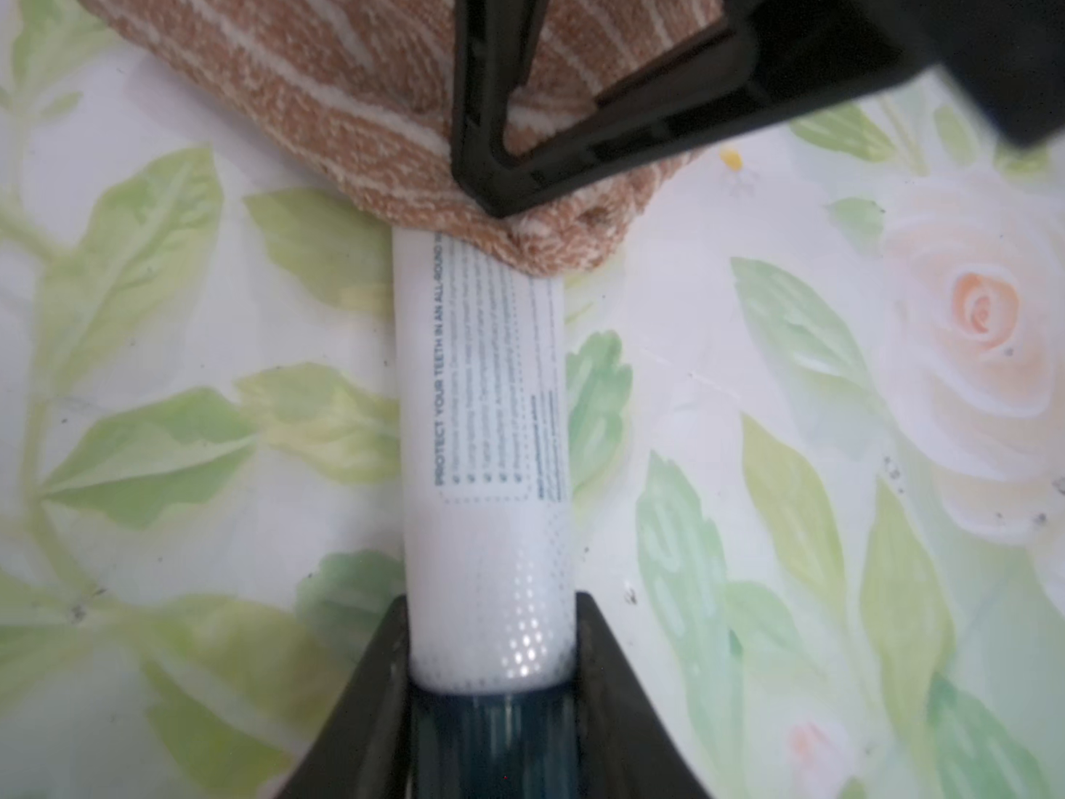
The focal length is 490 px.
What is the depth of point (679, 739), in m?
0.100
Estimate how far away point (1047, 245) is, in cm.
17.1
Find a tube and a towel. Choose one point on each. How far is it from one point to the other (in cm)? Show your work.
Tube: pixel (479, 319), depth ≈ 10.4 cm
Towel: pixel (301, 19), depth ≈ 10.4 cm
Difference in the image plane ≈ 7.1 cm
Depth difference = 10.4 − 10.4 = 0.0 cm
Straight-line distance = √(difference in the image plane² + depth difference²) = √(7.1² + 0.0²) = 7.1 cm
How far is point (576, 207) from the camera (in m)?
0.108
